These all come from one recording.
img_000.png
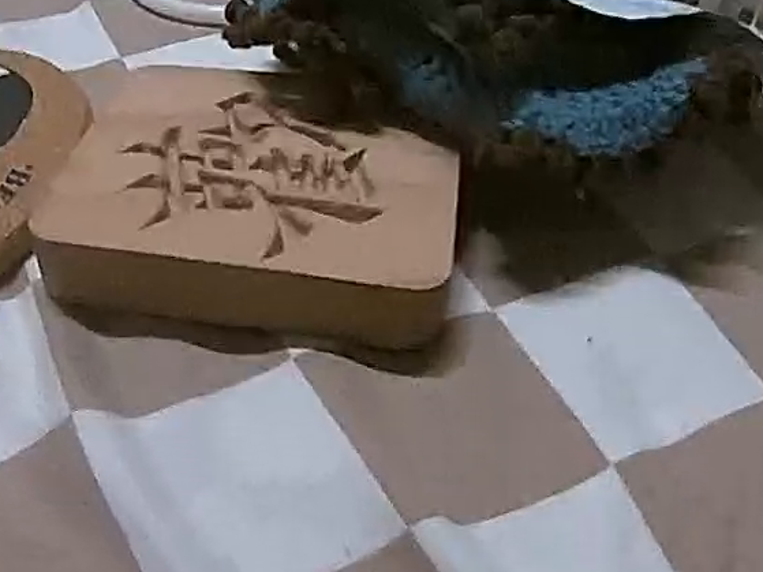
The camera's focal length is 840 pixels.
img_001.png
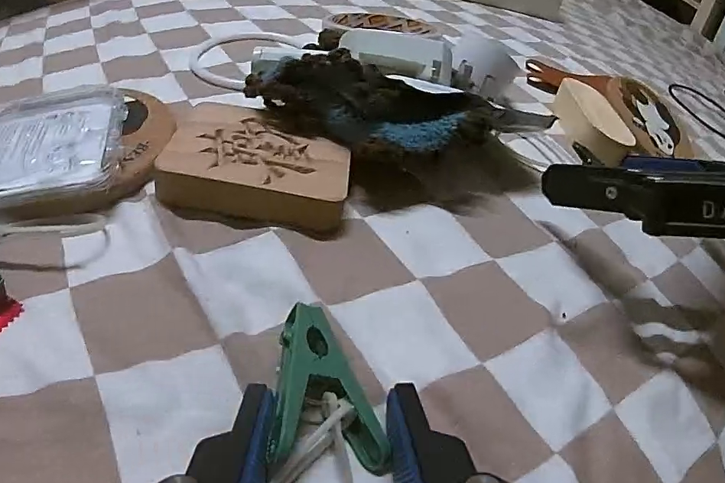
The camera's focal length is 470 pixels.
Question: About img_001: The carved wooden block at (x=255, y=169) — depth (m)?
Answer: 0.174

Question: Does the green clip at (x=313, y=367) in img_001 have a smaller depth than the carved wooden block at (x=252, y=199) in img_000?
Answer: yes

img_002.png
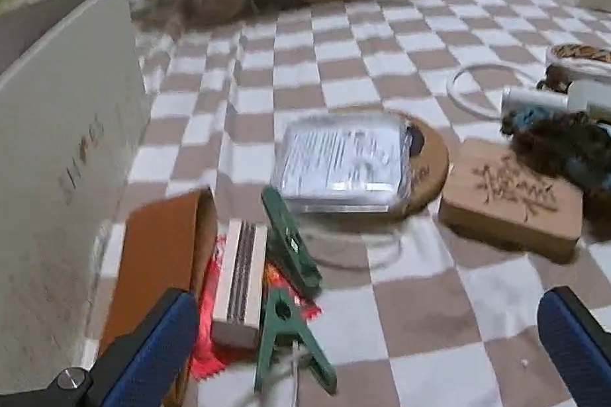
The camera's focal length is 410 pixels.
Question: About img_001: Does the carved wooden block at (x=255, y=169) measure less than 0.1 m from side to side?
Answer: yes

